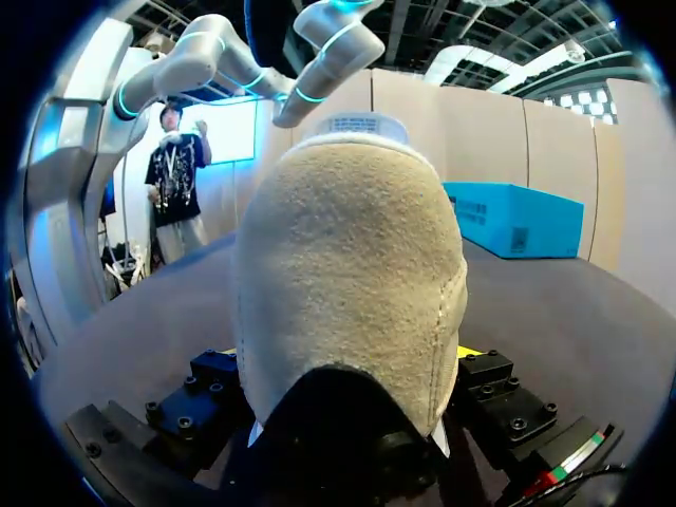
### What's the range from the camera to the surface at (541, 249)? Use centimetres.
I'd estimate 34cm.

### What's the range from the camera to the surface at (473, 199)? Use centimetres.
I'd estimate 45cm.

### What's the range from the camera to the surface at (281, 153)? Use centimetres.
I'd estimate 179cm.

### What's the range from the camera to the surface at (477, 198)? Use centimetres.
I'd estimate 43cm.

